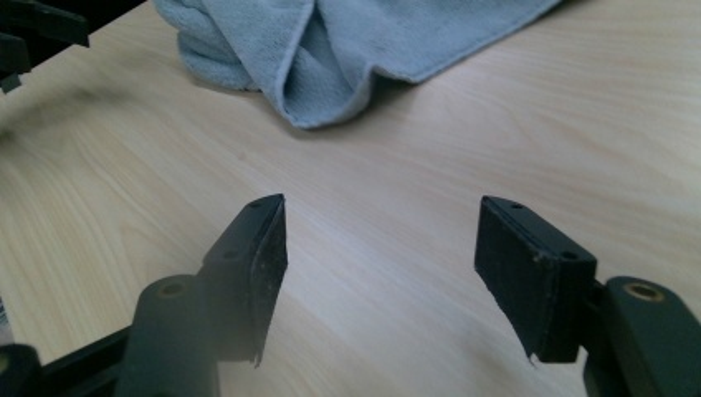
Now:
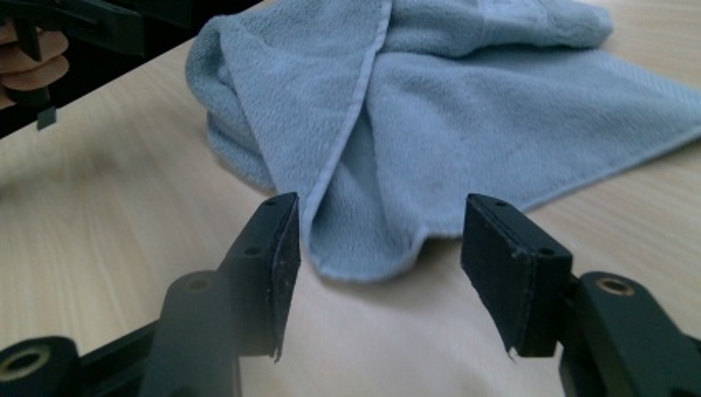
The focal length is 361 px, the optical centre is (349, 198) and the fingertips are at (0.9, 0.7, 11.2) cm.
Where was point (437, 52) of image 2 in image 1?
out of view
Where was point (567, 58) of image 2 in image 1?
out of view
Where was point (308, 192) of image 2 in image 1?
[277, 66]
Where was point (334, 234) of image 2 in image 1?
[302, 100]
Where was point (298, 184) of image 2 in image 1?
[268, 62]
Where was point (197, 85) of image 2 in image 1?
[165, 8]
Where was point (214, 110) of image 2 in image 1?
[184, 27]
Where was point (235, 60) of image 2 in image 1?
out of view
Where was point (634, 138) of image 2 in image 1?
[527, 1]
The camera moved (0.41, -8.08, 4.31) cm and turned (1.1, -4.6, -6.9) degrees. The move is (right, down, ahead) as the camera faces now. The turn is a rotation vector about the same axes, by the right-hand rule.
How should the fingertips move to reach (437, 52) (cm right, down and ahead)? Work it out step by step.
Same point in image 1: out of view, so can't triangulate
Estimated depth ≈ 25.4 cm
Right of the camera = (x - centre x) · depth / focal length = (437 - 349) · 25.4 / 361 = 6.2 cm
Down from the camera = (y - centre y) · depth / focal length = (52 - 198) · 25.4 / 361 = -10.3 cm
From the fingertips = (right, down, depth) - fingertips = (6.2, -10.3, 25.4) - (0.9, 0.7, 11.2) = (5.3, -11.0, 14.2) cm
If I closed now, would that point be between the fingertips? no
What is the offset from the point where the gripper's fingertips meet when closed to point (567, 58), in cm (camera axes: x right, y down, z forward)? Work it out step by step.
Same point in image 1: out of view, so can't triangulate
Estimated depth ≈ 25.7 cm
Right of the camera ≈ 15.7 cm
Down from the camera ≈ -10.0 cm
From the fingertips = (right, down, depth) - fingertips = (15.7, -10.0, 25.7) - (0.9, 0.7, 11.2) = (14.8, -10.7, 14.5) cm
If I closed now, would that point be between the fingertips? no
